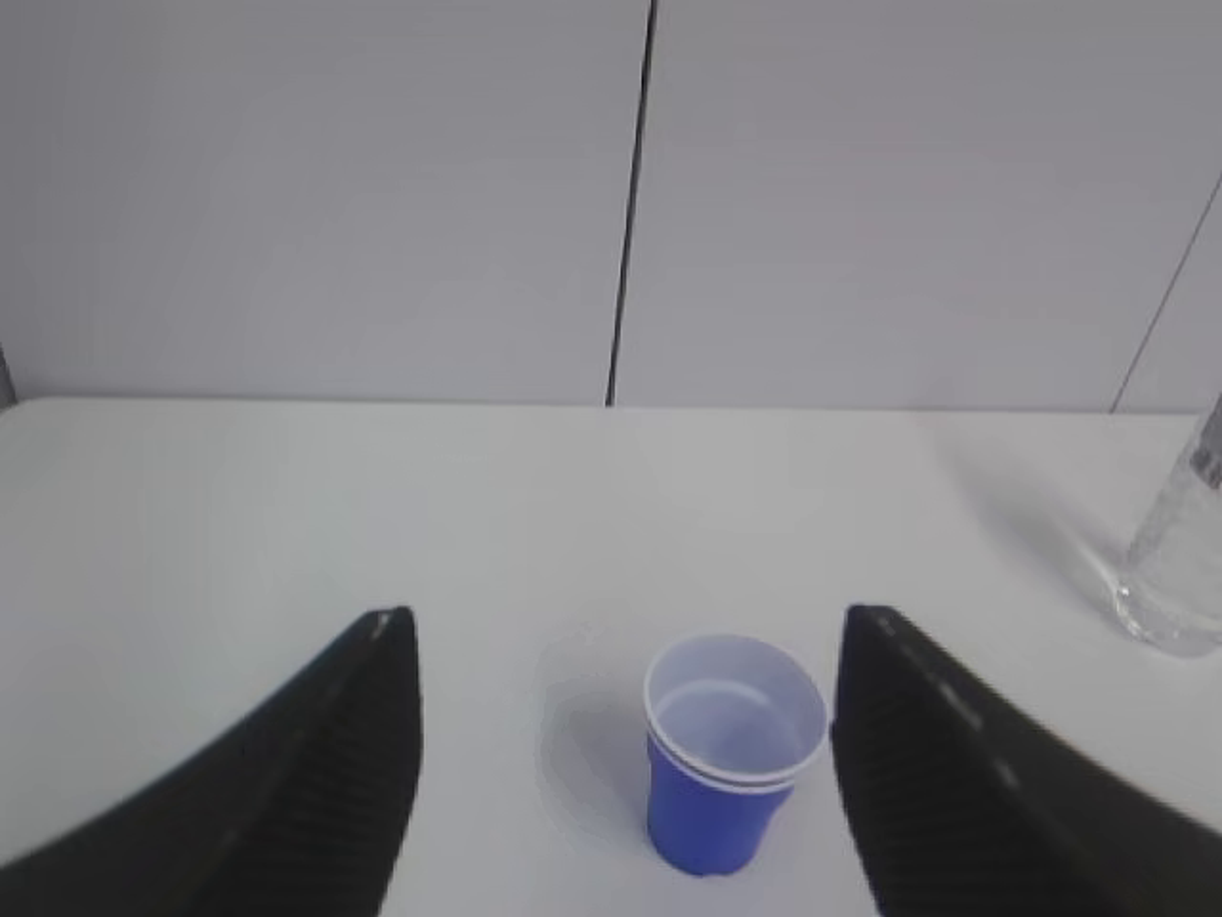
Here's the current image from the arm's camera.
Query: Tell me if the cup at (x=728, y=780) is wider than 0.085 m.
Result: No
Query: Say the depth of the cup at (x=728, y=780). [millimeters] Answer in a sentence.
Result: The estimated depth of the cup at (x=728, y=780) from the camera is 337 mm.
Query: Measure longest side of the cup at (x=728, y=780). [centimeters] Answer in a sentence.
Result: Tip to tip, the cup at (x=728, y=780) measures about 9.4 cm.
